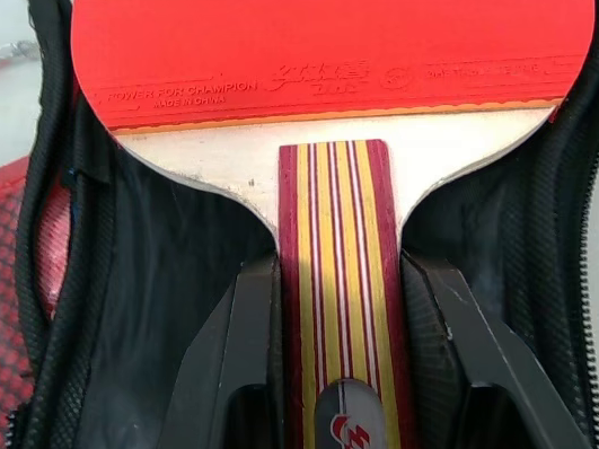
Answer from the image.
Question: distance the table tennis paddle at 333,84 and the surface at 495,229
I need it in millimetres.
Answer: 54 mm.

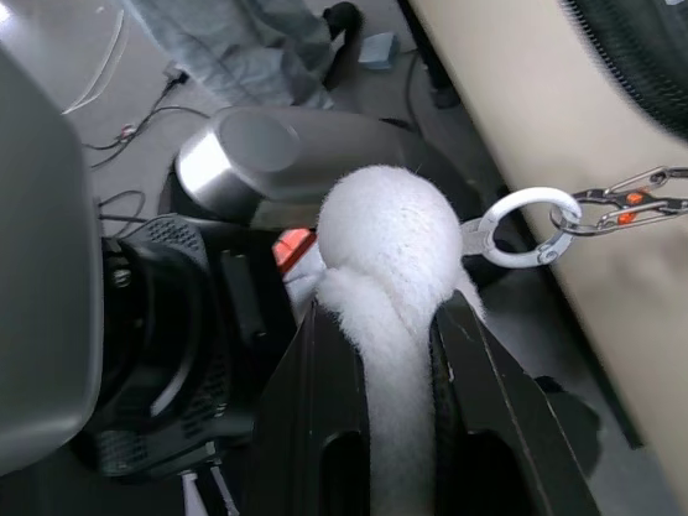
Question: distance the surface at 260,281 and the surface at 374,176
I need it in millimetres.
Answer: 184 mm.

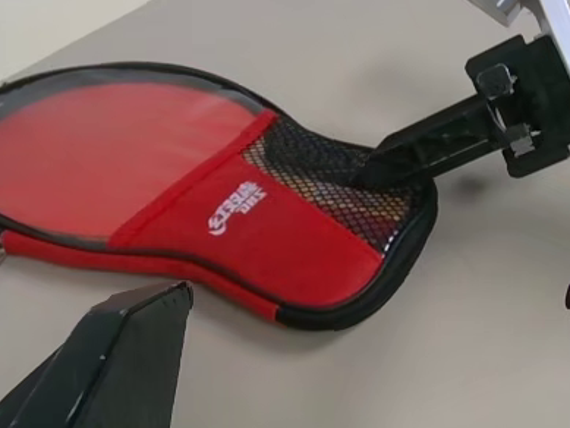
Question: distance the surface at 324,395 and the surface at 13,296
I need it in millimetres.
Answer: 152 mm.

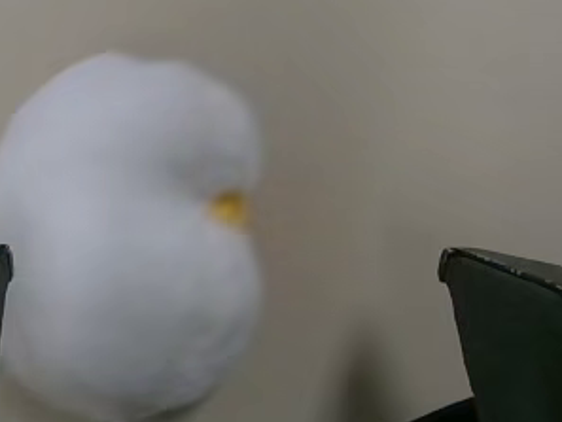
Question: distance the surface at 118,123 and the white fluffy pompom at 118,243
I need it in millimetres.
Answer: 24 mm.

